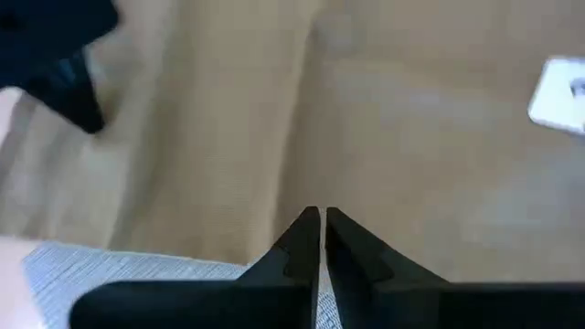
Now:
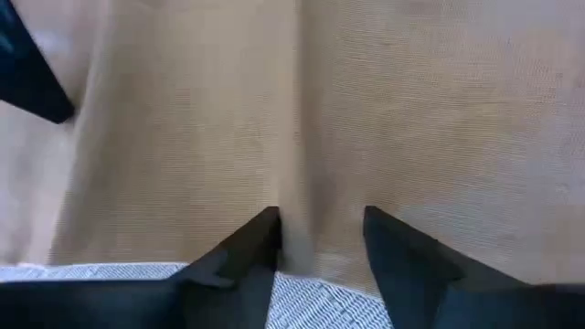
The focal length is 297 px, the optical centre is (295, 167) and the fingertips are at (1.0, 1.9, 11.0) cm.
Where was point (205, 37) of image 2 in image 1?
[225, 91]
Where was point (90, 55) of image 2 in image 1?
[129, 85]
